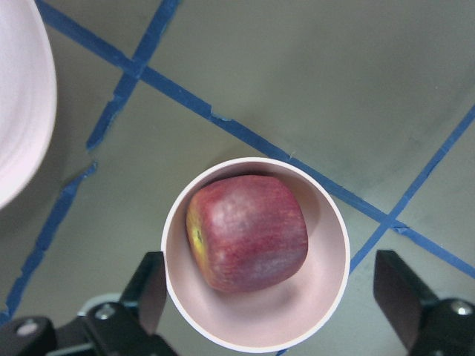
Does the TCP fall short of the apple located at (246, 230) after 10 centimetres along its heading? no
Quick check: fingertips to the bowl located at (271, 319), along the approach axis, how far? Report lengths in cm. 6.3
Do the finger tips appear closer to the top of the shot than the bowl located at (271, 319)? yes
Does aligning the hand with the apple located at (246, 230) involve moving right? no
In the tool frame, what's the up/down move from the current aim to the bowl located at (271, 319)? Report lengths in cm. down 7.2
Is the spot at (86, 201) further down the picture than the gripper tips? no
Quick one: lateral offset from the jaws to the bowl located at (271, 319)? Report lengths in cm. right 0.6
